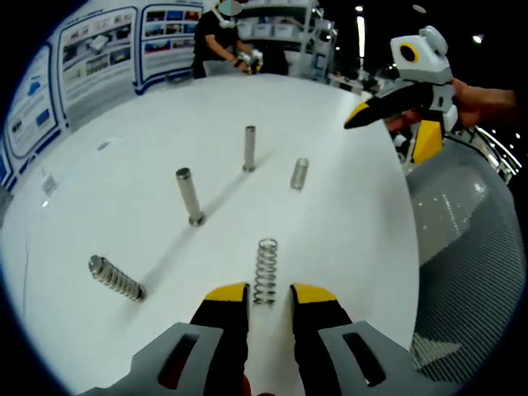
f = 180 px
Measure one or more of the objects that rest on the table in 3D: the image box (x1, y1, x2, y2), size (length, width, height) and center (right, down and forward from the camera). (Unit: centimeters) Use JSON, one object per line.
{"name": "metal pin", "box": [176, 167, 205, 227], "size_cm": [1.4, 1.0, 5.7], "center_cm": [-6.0, 0.2, 13.7]}

